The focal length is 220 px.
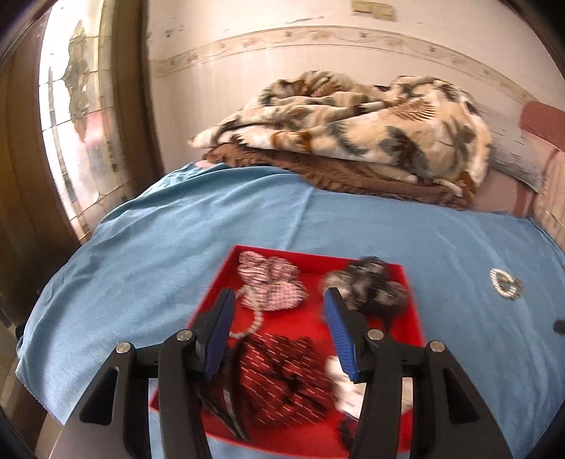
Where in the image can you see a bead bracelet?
[255, 324]

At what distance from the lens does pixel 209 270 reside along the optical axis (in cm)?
30.4

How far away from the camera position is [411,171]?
46.9 cm

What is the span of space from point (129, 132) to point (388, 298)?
1103 millimetres

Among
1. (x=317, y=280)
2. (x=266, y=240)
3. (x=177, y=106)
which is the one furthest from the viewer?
(x=177, y=106)

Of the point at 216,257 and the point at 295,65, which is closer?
the point at 216,257

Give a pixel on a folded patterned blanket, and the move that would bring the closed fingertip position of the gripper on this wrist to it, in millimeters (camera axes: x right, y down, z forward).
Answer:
(346, 134), offset (164, -288, 350)

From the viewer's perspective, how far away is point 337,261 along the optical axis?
0.28m

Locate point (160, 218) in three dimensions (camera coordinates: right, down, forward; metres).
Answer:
(-0.270, -0.041, 0.434)

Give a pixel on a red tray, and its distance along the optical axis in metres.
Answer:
(411, 318), 0.196 metres

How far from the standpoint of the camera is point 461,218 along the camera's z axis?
421mm

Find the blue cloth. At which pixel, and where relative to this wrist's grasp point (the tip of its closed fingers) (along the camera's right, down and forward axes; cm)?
(177,230), offset (-20.4, -4.8, 26.4)

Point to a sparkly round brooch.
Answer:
(506, 282)

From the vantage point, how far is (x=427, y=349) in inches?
2.39

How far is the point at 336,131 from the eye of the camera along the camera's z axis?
491 millimetres

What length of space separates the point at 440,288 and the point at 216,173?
0.57m

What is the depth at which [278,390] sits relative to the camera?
136mm

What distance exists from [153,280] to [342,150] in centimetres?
48.5

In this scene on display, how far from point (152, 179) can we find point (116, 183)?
0.750ft

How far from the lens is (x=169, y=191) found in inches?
20.05

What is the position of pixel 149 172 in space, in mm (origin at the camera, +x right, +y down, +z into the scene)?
(-659, -323, 917)
